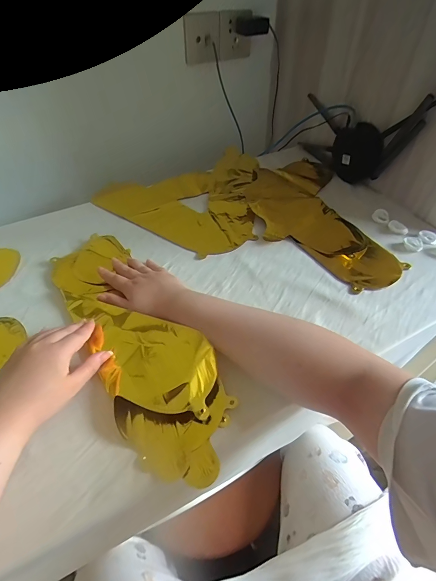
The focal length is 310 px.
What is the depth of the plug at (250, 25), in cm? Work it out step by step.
Edges: (234, 27), (270, 25)
Physical size ~ 8.3 cm
Apparent size = sqrt((270 - 234)**2 + (27 - 25)**2) = 36 px
Distance from the camera = focal length * physical size / apparent size = 310 * 8.3 / 36 = 71.5 cm
